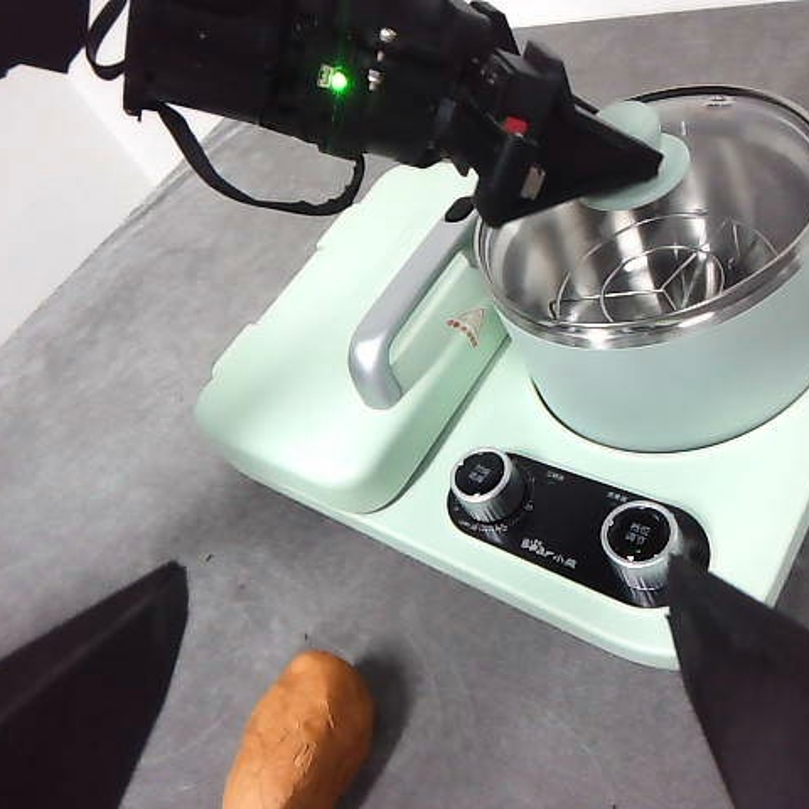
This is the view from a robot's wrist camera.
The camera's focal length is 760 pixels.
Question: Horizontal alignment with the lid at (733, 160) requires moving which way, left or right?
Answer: right

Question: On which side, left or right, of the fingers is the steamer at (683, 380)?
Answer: right

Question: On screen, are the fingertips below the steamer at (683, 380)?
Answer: yes

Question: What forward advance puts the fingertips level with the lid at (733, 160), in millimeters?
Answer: 262 mm

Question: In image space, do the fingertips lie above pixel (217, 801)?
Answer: yes

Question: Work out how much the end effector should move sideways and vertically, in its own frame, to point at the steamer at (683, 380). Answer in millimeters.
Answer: right by 108 mm and down by 35 mm

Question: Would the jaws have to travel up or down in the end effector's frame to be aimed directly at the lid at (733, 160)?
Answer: up

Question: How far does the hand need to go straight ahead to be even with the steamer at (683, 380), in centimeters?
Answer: 19.8 cm

